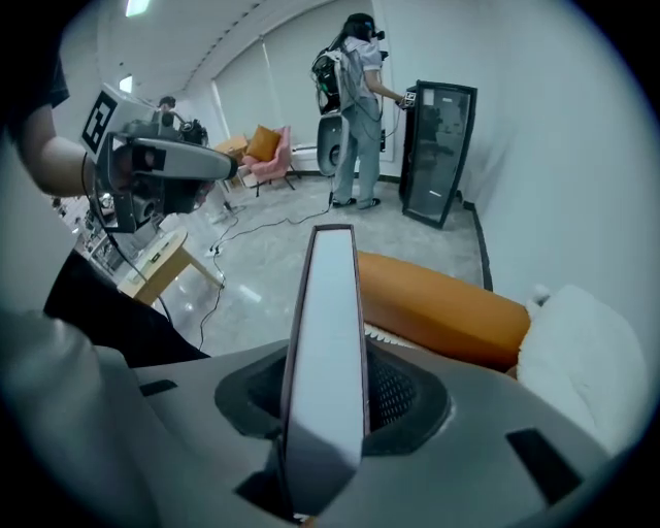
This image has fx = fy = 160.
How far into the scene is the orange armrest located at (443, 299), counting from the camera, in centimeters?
23cm

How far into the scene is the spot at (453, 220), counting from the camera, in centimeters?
121cm

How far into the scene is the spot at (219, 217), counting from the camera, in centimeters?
182cm

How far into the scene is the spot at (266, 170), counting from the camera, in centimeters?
182cm

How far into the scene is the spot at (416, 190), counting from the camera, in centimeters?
112cm

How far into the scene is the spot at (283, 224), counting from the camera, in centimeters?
149cm

